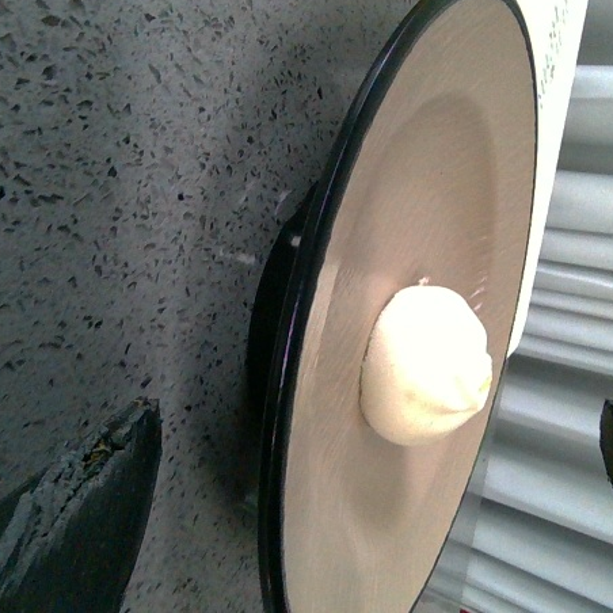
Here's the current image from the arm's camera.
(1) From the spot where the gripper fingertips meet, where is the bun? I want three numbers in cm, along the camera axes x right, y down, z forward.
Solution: (2.5, -0.2, 7.2)
